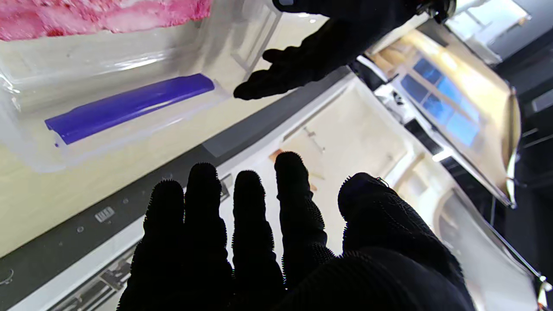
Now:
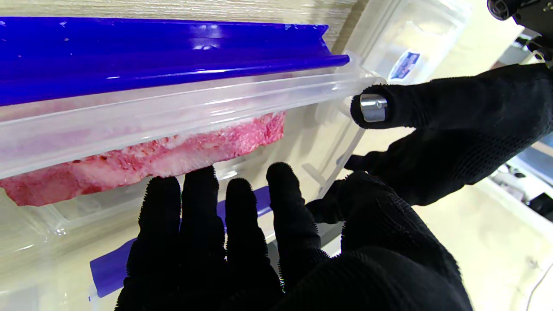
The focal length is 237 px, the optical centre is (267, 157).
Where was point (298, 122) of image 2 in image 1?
[227, 14]
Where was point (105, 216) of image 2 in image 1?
[50, 81]
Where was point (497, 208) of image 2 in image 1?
[376, 120]
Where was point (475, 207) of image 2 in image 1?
[362, 119]
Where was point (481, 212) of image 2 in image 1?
[365, 123]
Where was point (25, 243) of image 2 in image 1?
out of view
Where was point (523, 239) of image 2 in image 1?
[387, 142]
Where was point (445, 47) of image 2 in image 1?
out of view
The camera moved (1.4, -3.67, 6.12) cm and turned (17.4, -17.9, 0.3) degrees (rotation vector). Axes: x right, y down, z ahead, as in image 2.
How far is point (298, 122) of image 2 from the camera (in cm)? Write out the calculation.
Match in image 1: (227, 14)
Lens distortion: small
With the camera's turn undone = (227, 14) rotated by (-17.4, 17.9, -0.3) degrees = (302, 100)
Shift in y = 100 − 122 = -22 px
Pixels from centre = 100 − 157 = -57 px
Depth = (focal length × move down − pixels from centre × move ahead) ÷ shift = (237 × (-3.67) − (-57) × 6.12) ÷ (-22) = (-869.79 − (-348.84)) ÷ (-22) = -520.95 ÷ (-22) = 23.7 cm
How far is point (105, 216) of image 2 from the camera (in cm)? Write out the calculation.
Match in image 1: (50, 81)
Lens distortion: small
With the camera's turn undone = (50, 81) rotated by (-17.4, 17.9, -0.3) degrees = (164, 163)
Shift in x = 164 − 105 = 59 px
Pixels from centre = 164 − 267 = -103 px
Depth = (focal length × move right − pixels from centre × move ahead) ÷ shift = (237 × 1.4 − (-103) × 6.12) ÷ 59 = (331.8 − (-630.36)) ÷ 59 = 962.16 ÷ 59 = 16.3 cm
